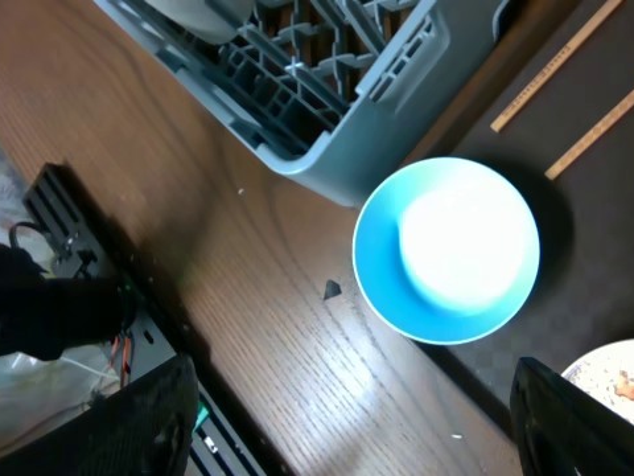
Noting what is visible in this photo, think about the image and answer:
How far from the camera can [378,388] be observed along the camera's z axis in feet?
1.09

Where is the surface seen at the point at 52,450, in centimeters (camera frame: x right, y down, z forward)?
(-3.8, 3.1, 6.5)

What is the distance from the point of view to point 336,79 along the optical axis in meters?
0.35

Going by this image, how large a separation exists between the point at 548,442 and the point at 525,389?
0.01 metres

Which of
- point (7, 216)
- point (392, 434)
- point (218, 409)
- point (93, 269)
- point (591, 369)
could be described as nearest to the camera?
point (591, 369)

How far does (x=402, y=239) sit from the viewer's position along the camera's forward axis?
1.069 ft

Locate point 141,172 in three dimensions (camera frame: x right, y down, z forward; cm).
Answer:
(-18.3, -6.9, 46.4)

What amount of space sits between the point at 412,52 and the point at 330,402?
267mm

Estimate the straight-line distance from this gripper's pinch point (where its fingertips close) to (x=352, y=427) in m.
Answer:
0.27

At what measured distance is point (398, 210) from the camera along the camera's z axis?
1.038ft

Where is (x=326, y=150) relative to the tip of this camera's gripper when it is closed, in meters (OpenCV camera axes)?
(0.000, -0.087, 0.163)

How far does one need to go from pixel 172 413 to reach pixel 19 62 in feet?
2.17

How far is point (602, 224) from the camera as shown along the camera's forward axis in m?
0.27

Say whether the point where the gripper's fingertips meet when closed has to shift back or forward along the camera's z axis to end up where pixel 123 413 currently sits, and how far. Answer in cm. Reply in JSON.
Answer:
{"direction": "back", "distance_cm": 1.8}

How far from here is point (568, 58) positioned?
28.2 cm

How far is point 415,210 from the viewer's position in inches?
12.61

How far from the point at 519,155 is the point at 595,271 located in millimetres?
93

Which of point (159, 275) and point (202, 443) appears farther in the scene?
point (159, 275)

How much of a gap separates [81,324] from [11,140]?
341 mm

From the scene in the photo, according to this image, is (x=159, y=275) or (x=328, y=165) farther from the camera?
(x=159, y=275)

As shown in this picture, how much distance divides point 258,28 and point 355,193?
0.18 metres

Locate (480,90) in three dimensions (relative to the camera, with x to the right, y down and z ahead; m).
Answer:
(0.121, -0.109, 0.308)

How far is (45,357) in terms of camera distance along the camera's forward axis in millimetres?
346

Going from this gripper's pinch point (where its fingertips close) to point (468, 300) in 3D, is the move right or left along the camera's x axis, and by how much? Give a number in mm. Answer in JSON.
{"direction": "right", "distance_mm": 100}

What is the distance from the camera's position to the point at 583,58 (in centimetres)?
27.8

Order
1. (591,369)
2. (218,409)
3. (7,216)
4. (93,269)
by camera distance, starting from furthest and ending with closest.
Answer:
1. (7,216)
2. (93,269)
3. (218,409)
4. (591,369)

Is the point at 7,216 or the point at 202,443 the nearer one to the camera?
the point at 202,443
